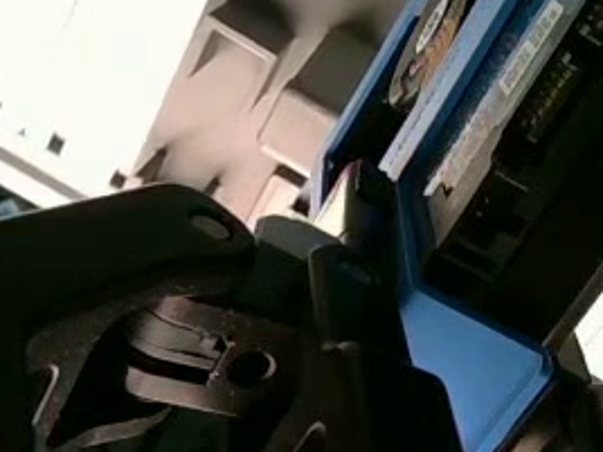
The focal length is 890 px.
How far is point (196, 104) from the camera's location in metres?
0.487

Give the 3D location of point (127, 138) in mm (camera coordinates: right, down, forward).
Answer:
(-97, -48, 513)

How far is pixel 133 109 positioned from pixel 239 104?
0.210 feet

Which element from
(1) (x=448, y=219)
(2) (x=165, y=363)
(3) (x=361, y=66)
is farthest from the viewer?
(3) (x=361, y=66)

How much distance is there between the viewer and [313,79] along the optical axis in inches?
13.92

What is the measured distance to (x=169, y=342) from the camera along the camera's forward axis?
113 millimetres

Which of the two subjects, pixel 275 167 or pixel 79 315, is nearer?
pixel 79 315

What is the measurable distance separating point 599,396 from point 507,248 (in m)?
0.026

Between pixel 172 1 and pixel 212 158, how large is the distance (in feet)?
0.274

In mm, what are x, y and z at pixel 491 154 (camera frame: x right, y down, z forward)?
(29, -11, 134)

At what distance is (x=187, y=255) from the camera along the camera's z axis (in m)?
0.106

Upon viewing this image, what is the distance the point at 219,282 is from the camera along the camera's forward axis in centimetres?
11.0

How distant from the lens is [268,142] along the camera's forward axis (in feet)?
1.121

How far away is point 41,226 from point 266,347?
0.107 ft

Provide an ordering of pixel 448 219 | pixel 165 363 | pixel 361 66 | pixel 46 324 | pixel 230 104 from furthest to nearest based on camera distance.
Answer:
pixel 230 104 → pixel 361 66 → pixel 448 219 → pixel 165 363 → pixel 46 324

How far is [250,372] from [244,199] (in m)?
0.388

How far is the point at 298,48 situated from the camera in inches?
18.29

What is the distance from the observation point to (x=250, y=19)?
449 millimetres

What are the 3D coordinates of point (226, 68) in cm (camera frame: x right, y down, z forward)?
(-3.8, -8.0, 47.3)

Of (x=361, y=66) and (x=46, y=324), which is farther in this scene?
(x=361, y=66)

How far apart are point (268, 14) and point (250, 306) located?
0.366m

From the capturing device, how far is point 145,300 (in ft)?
0.334

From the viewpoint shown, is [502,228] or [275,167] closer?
[502,228]
